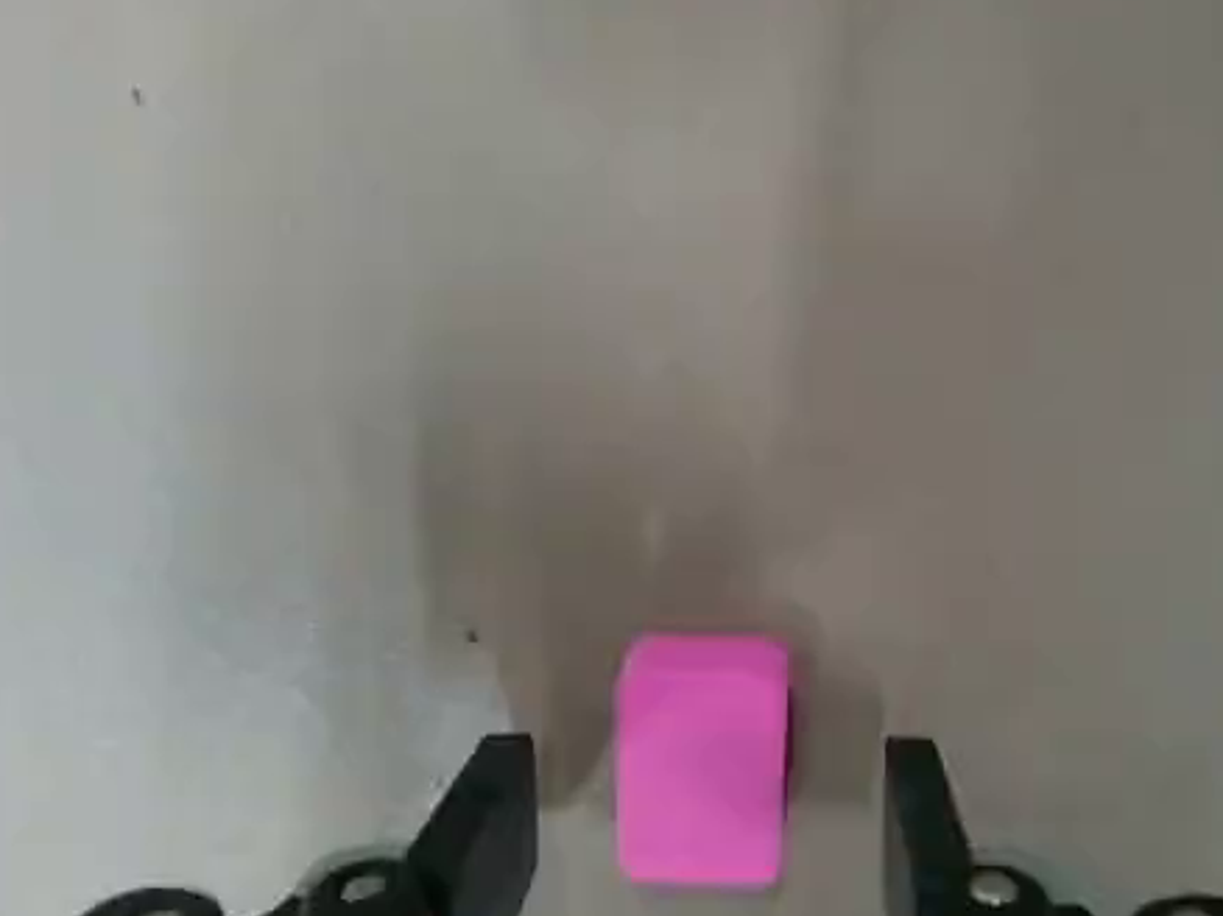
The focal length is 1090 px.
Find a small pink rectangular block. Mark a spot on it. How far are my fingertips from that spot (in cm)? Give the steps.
Where the fingertips would meet: pixel (712, 786), depth ≈ 15.6 cm
Small pink rectangular block: pixel (699, 699), depth ≈ 14.7 cm
Forward = object depth - fingertip depth = 14.7 - 15.6 = -0.9 cm
Right of the fingertips ≈ -0.1 cm
Down from the fingertips ≈ -1.5 cm
Total distance = √(forward² + right² + down²) = √((-0.9)² + (-0.1)² + (-1.5)²) = 1.8 cm
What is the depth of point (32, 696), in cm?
16.2
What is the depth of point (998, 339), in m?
0.145
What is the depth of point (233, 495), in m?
0.153
